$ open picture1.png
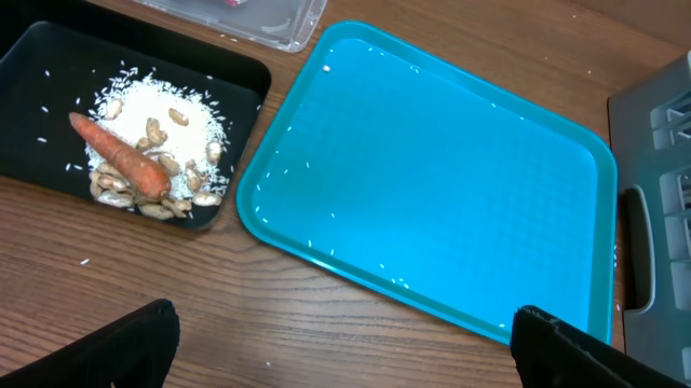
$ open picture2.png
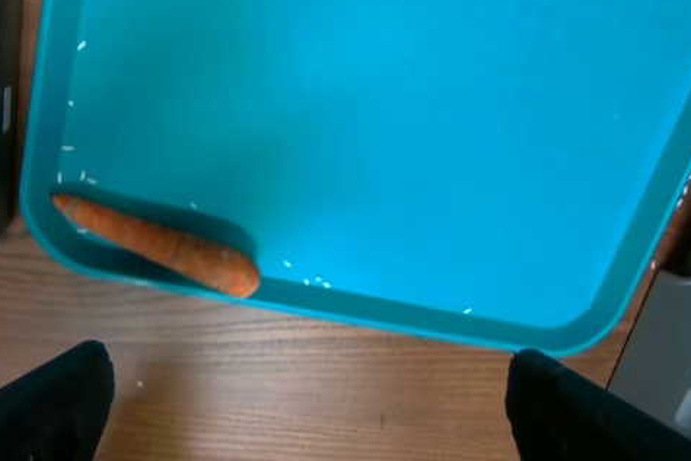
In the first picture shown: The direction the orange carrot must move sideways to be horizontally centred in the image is right.
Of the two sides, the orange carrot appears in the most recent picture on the left.
